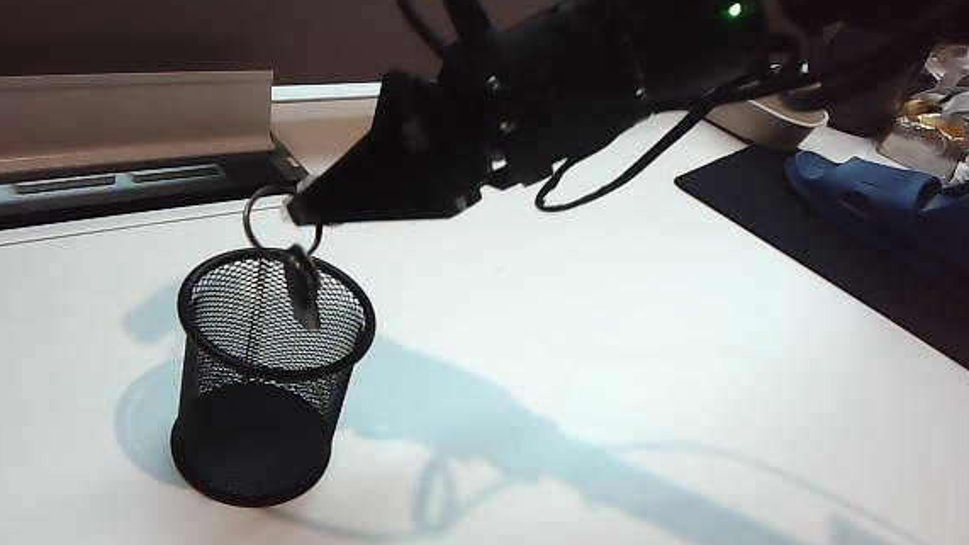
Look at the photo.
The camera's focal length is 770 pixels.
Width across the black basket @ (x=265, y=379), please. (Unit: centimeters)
7.4 centimeters

